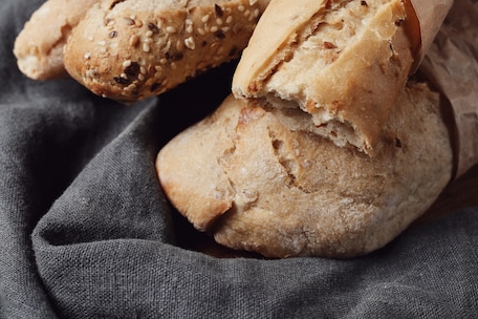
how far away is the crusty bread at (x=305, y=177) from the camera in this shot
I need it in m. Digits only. 0.512
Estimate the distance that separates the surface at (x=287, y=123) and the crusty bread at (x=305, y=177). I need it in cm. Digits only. 2.6
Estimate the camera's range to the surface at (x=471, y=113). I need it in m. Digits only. 0.551
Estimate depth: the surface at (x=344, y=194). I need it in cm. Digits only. 51.6
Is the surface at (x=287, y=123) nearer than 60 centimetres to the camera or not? yep
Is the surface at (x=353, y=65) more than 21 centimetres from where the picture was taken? yep
